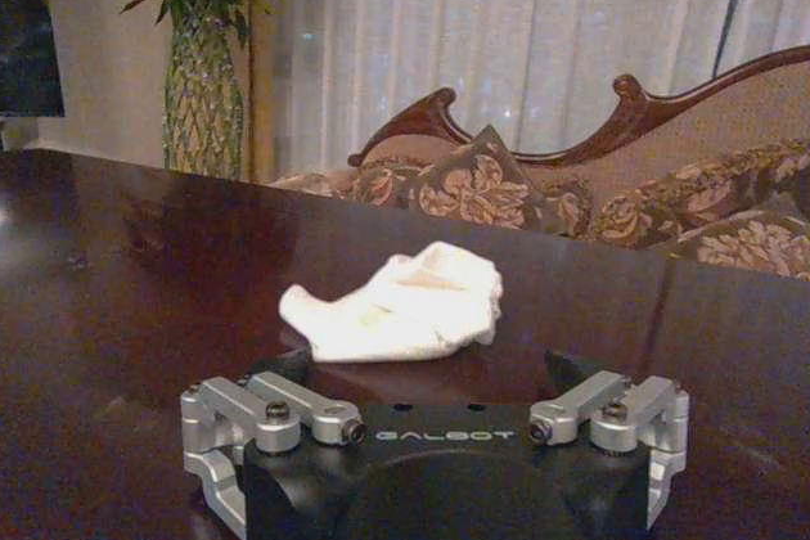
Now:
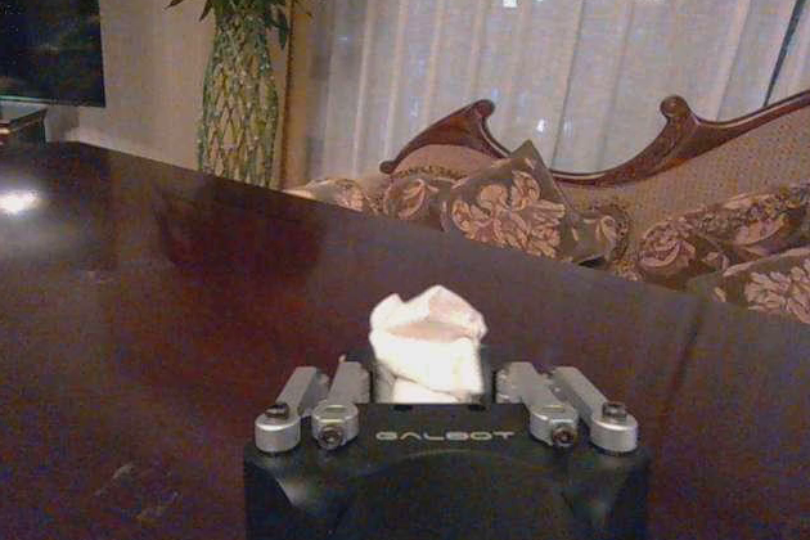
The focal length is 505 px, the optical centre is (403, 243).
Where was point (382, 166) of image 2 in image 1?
[350, 159]
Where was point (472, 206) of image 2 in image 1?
[439, 191]
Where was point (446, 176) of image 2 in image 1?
[412, 165]
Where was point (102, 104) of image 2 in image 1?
[61, 114]
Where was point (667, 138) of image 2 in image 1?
[621, 115]
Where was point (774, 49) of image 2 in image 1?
[717, 25]
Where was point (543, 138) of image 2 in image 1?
[505, 123]
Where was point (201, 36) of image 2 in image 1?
[158, 40]
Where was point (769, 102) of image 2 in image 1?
[716, 74]
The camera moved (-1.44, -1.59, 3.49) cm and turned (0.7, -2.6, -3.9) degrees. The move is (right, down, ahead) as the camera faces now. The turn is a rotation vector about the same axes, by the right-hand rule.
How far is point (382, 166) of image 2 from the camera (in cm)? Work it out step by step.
Match in image 1: (350, 159)
Lens distortion: small
Corrected for the turn = (350, 159) rotated by (-0.7, 2.6, 3.9) degrees = (379, 163)
Shift in x = 379 − 382 = -3 px, too small to triangulate
Depth by eye ≈ 190.8 cm
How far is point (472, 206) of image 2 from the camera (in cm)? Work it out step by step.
Match in image 1: (439, 191)
Lens distortion: small
Corrected for the turn = (439, 191) rotated by (-0.7, 2.6, 3.9) degrees = (465, 200)
Shift in x = 465 − 472 = -7 px, too small to triangulate
Depth by eye ≈ 136.1 cm
